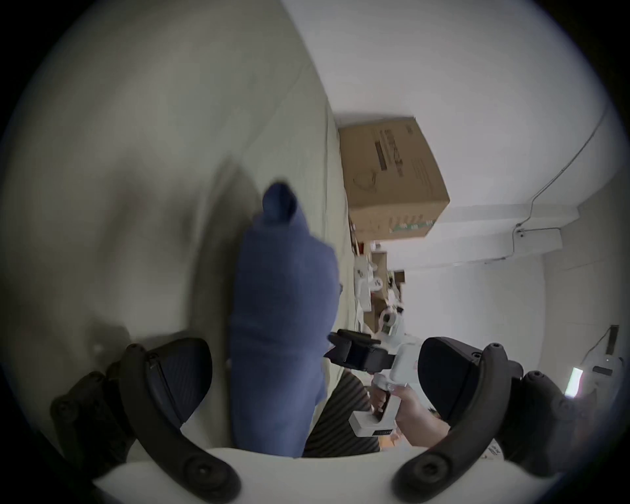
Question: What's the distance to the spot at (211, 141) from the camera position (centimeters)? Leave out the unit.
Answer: 8.0

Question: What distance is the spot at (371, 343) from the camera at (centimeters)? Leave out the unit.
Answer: 23.5

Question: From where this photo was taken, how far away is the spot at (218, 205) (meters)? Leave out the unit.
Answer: 0.088

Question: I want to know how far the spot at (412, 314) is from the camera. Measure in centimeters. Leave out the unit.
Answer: 269.8

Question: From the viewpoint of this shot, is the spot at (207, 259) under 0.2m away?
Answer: yes

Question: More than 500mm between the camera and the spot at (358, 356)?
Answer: no

